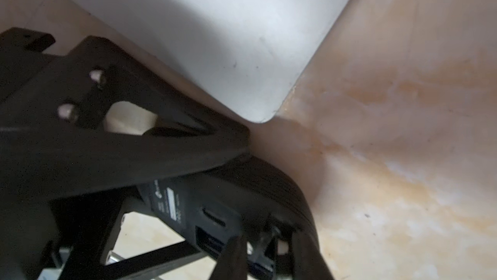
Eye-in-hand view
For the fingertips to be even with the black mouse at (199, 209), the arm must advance 19 mm.
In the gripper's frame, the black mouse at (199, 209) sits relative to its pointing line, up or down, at 2 mm up.
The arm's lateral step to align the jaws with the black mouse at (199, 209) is 30 mm to the left.
